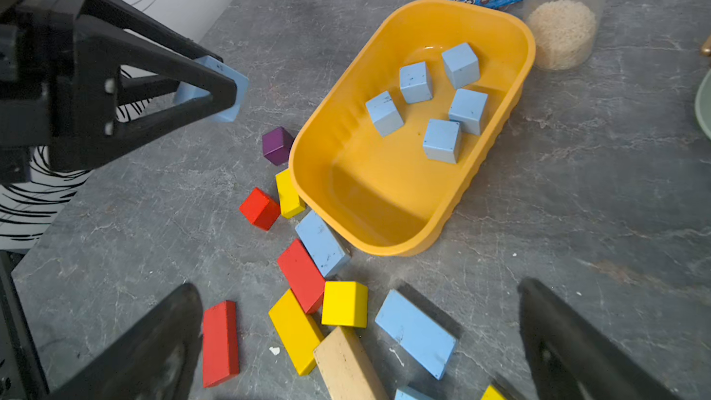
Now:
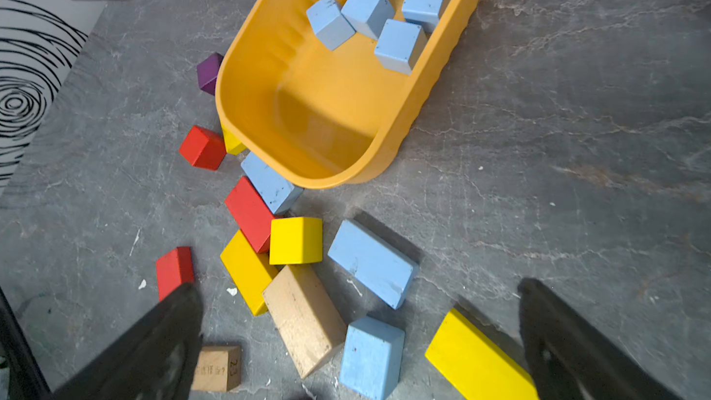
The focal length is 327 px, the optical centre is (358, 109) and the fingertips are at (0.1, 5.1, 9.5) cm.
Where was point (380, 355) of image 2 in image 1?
out of view
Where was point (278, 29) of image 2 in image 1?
[341, 115]
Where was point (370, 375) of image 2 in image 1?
out of view
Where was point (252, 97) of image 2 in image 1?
[313, 169]
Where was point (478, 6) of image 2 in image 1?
[510, 117]
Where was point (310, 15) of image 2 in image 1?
[369, 107]
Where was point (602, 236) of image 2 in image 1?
[624, 327]
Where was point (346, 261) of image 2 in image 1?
[392, 329]
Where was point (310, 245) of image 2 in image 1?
[360, 310]
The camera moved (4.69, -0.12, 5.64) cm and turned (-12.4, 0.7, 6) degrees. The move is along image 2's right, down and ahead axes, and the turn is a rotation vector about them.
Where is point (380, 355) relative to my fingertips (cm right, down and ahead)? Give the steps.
Match in image 1: out of view, so can't triangulate
Estimated depth ≈ 19.4 cm
Right of the camera ≈ 1.3 cm
Down from the camera ≈ 13.6 cm
From the fingertips = (right, down, depth) − fingertips = (1.3, 13.6, 19.4) − (0.1, 5.1, 9.5) = (1.2, 8.5, 9.9) cm
Between the fingers? no
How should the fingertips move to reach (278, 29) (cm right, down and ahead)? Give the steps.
Match in image 1: (341, 115)
Lens distortion: small
Corrected for the turn = (341, 115) rotated by (12.4, -0.7, -6) degrees = (334, 45)
Disparity in x = 334 − 278 = 56 px
Pixels from centre = 334 − 358 = -24 px
Depth = (focal length × move right − pixels from centre × move ahead) ÷ disparity = (327 × 4.69 − (-24) × 5.64) ÷ 56 = (1533.63 − (-135.36)) ÷ 56 = 1668.99 ÷ 56 = 29.8 cm
Right of the camera ≈ -7.2 cm
Down from the camera ≈ -6.8 cm
From the fingertips = (right, down, depth) − fingertips = (-7.2, -6.8, 29.8) − (0.1, 5.1, 9.5) = (-7.3, -11.9, 20.3) cm
Between the fingers? no
